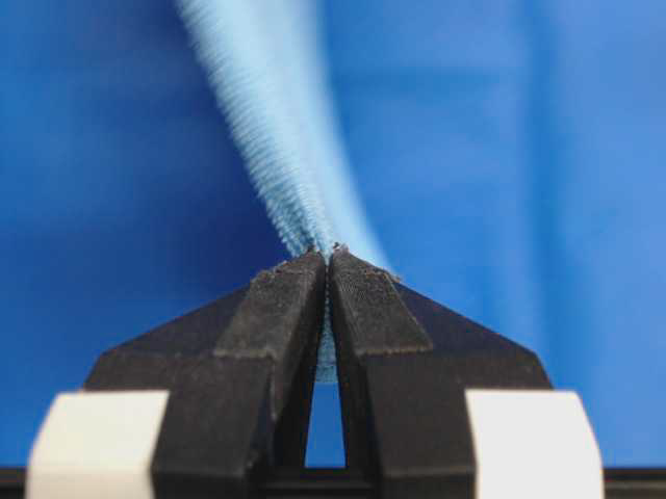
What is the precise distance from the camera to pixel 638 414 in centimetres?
26.6

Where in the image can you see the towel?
[276, 125]

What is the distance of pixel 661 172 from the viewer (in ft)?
0.896

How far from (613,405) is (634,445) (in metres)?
0.018

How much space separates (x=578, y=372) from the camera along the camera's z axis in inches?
10.58

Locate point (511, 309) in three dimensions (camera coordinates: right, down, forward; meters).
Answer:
(0.078, 0.026, 0.272)

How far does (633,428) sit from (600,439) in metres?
0.014

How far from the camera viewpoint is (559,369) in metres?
0.269

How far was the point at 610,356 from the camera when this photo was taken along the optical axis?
26.9 cm

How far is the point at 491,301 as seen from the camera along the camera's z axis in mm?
272

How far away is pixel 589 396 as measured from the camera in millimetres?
268

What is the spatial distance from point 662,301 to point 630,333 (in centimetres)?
1.9

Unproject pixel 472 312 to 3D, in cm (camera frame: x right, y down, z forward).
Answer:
(6.2, 2.8, 27.2)

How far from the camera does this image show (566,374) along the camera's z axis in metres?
0.269
